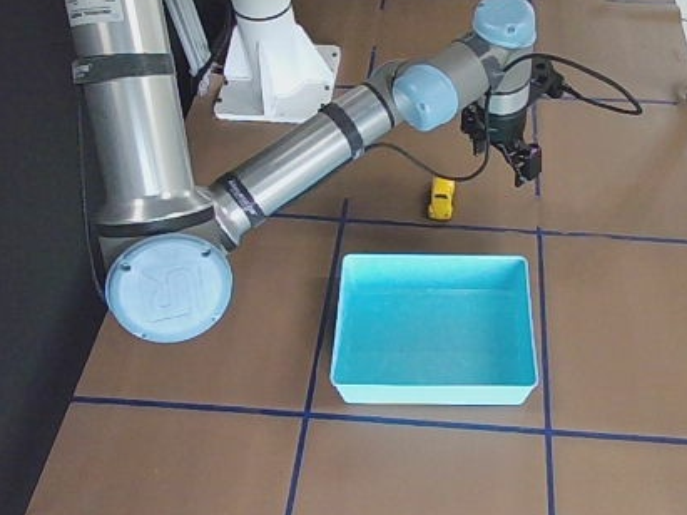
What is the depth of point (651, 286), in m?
1.166
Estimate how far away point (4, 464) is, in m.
1.031
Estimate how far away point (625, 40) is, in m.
1.589
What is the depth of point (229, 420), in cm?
101.7
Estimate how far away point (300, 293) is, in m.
1.155
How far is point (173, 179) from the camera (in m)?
0.614
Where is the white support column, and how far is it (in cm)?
(273, 71), 137.1 cm
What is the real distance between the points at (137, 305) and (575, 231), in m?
0.870
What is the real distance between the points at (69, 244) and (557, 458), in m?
0.958
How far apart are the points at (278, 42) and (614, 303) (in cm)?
88.1
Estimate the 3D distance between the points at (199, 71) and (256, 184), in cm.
79.5
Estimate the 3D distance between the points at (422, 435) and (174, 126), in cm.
62.9
